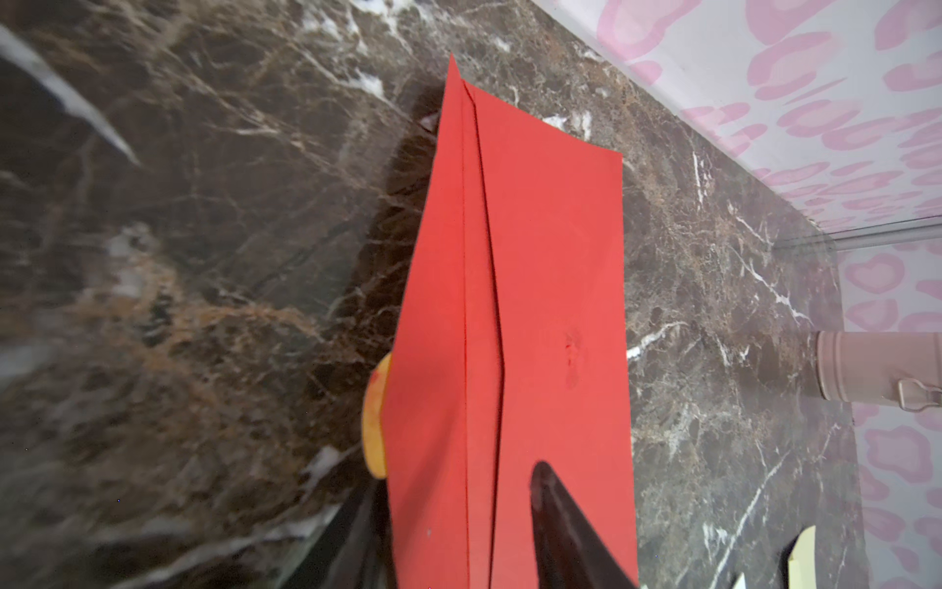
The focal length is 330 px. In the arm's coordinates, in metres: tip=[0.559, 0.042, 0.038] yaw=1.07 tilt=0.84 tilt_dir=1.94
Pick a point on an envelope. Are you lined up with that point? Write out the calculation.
Envelope: pixel (550, 256)
Where the gripper would land if it went straight down: (434, 465)
Offset right in the picture ≈ 0.057 m
Offset up in the picture ≈ 0.072 m
Picture right, in the arm's axes = (cos(yaw), sin(yaw)) = (cos(1.07), sin(1.07)) = (0.480, 0.877)
Picture up, in the arm's axes = (-sin(yaw), cos(yaw)) = (-0.877, 0.480)
Move = offset right × picture right + offset up × picture up = 0.057 × (0.480, 0.877) + 0.072 × (-0.877, 0.480) = (-0.036, 0.085) m
Target = tip + move = (0.559, 0.042) + (-0.036, 0.085) = (0.523, 0.127) m
Distance to move = √((-0.036)² + 0.085²) = 0.092 m
Lined up (within 0.02 m)? 0.092 ≥ 0.02, so no
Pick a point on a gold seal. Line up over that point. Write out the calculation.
Gold seal: pixel (374, 418)
Where the gripper would land if it went straight down: (434, 465)
Offset right in the picture ≈ -0.021 m
Offset up in the picture ≈ 0.016 m
Picture right, in the arm's axes = (cos(yaw), sin(yaw)) = (cos(1.07), sin(1.07)) = (0.480, 0.877)
Picture up, in the arm's axes = (-sin(yaw), cos(yaw)) = (-0.877, 0.480)
Move = offset right × picture right + offset up × picture up = -0.021 × (0.480, 0.877) + 0.016 × (-0.877, 0.480) = (-0.024, -0.011) m
Target = tip + move = (0.559, 0.042) + (-0.024, -0.011) = (0.535, 0.031) m
Distance to move = √((-0.024)² + (-0.011)²) = 0.026 m
Lined up before the move (within 0.02 m)? 0.026 ≥ 0.02, so no
